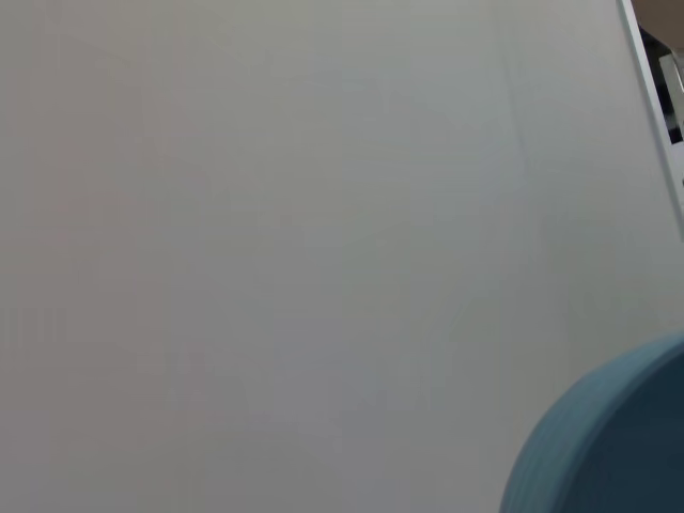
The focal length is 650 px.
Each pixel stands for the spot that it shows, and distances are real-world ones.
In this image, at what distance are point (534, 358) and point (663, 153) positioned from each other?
54.8 cm

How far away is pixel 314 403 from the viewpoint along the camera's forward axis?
46.3 centimetres

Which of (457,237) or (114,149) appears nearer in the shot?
(114,149)

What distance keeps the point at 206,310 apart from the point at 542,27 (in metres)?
0.629

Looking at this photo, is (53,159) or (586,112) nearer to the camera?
(53,159)

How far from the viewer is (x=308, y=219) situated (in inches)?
19.59

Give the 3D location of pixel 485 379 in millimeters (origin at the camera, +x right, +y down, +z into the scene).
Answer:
(138, 111, 599)

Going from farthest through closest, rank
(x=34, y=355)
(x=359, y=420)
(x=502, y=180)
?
(x=502, y=180) > (x=359, y=420) > (x=34, y=355)

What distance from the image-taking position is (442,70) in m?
0.663

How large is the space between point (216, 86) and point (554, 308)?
438mm

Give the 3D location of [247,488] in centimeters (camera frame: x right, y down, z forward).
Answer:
(-5.5, 14.4, 41.1)

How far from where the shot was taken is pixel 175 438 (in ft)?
1.273

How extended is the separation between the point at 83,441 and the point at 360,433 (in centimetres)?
20.4

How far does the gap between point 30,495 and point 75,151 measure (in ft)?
0.627

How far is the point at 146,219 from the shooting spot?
408 mm

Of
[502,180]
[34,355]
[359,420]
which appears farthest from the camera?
[502,180]

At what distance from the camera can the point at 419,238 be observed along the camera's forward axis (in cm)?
58.2

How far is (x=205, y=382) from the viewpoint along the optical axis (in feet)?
1.344

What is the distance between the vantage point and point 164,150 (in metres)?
0.425

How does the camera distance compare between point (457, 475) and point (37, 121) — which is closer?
point (37, 121)

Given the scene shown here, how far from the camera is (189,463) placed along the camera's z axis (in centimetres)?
39.0

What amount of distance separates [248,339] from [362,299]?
11.6 centimetres

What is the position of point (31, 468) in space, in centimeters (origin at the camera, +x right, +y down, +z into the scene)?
(-15.5, 10.7, 33.6)
